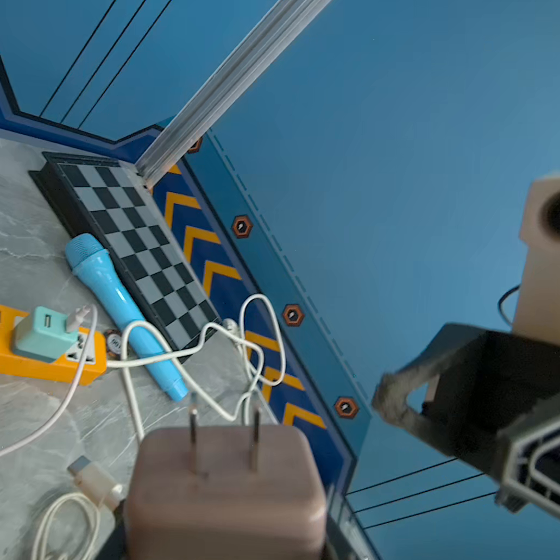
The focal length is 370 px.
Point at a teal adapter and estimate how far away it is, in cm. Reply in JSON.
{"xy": [45, 333], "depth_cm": 30.9}
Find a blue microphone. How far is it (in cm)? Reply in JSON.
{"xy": [89, 259], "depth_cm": 44.2}
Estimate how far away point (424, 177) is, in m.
0.596
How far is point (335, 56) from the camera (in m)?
0.620
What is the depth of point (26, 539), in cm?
29.6
